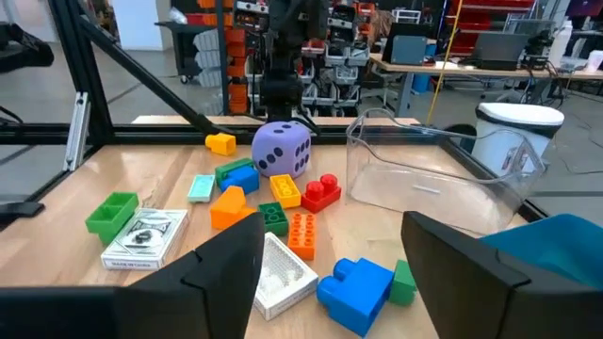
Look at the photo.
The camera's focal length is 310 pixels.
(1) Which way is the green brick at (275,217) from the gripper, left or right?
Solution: Left.
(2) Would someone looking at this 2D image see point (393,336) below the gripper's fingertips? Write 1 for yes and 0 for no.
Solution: 1.
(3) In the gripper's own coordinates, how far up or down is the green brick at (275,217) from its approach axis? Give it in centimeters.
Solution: Down: 14.5 centimeters.
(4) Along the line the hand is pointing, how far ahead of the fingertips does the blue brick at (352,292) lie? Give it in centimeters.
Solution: 13.2 centimeters.
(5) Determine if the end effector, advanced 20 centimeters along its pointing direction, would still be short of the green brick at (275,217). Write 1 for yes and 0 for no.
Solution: 1
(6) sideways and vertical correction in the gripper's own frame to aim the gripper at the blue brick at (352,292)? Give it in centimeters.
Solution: Right: 3.6 centimeters and down: 15.3 centimeters.
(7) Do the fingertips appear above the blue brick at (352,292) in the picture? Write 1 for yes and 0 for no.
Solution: 1.
